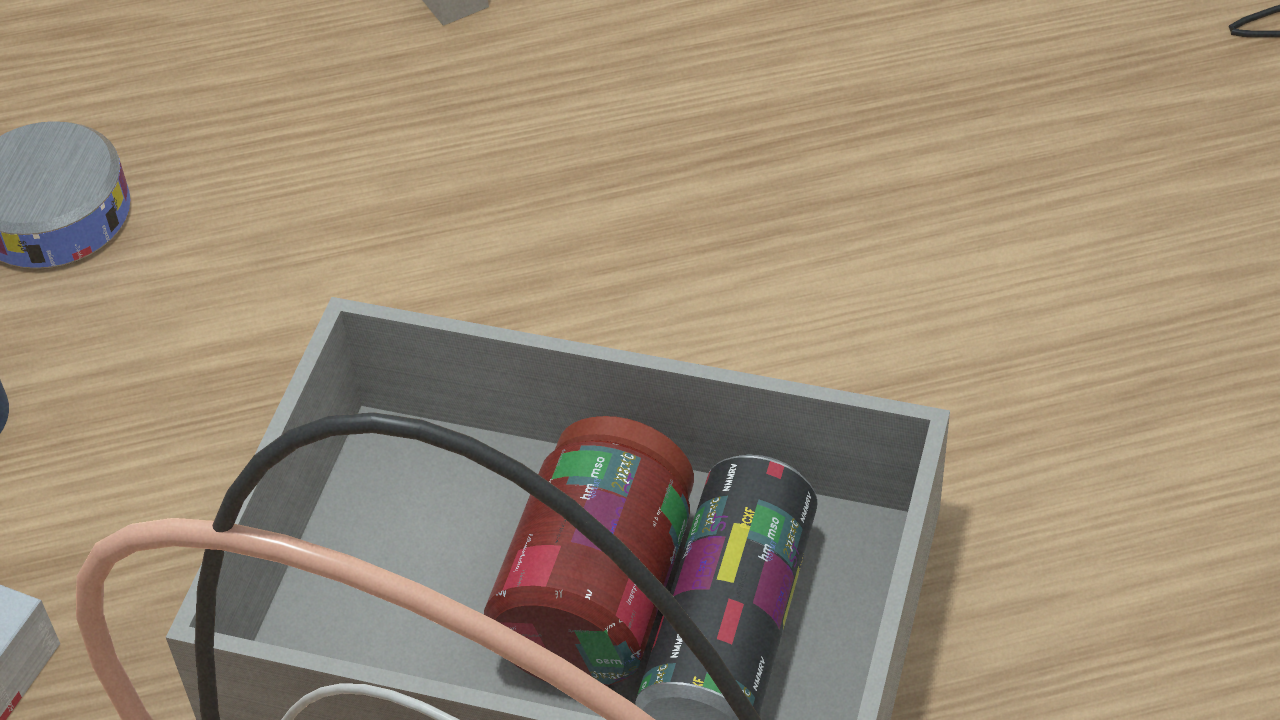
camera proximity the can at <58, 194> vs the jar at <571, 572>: jar
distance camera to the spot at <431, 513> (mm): 1066
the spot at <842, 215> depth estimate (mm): 1187
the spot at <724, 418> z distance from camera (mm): 1039
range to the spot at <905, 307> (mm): 1143
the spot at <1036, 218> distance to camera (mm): 1180
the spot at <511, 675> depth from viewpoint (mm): 1005
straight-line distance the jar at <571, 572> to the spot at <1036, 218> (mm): 372
